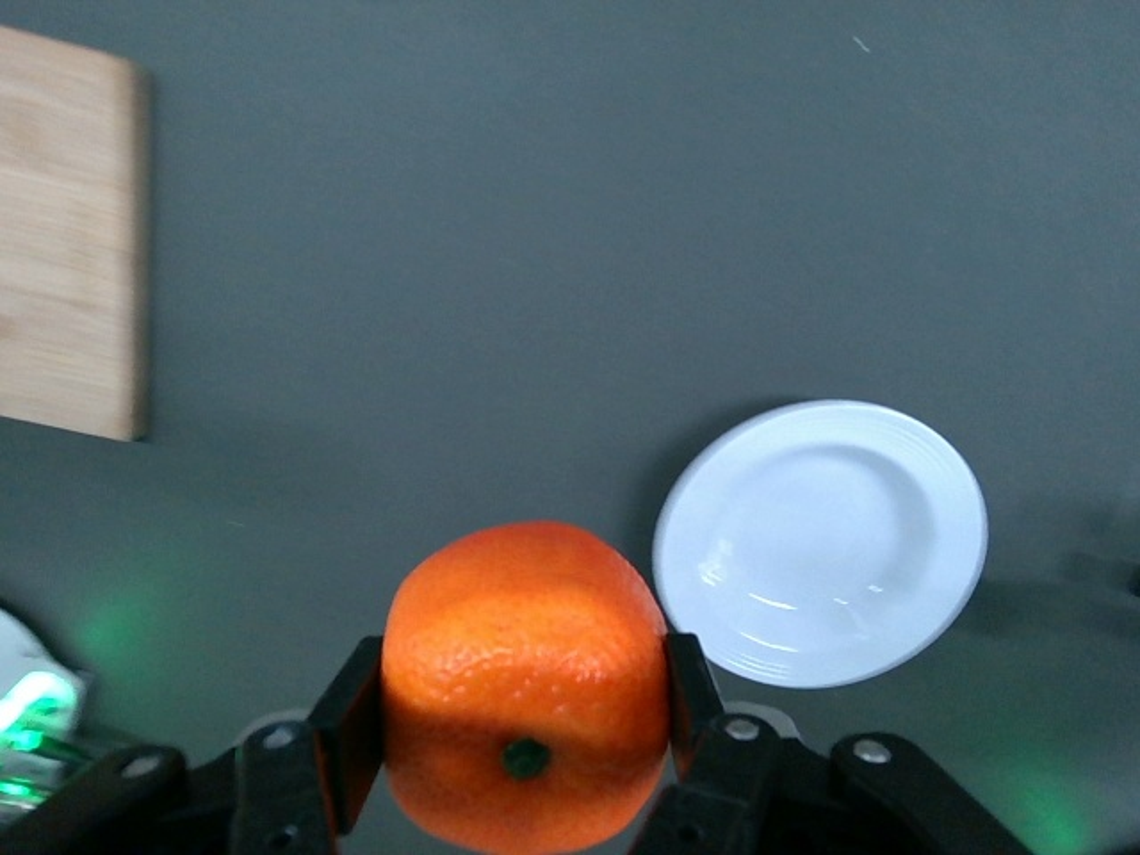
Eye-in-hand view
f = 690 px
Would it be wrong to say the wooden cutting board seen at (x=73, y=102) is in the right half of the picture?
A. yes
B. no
A
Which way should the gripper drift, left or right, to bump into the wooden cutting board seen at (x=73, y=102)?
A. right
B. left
B
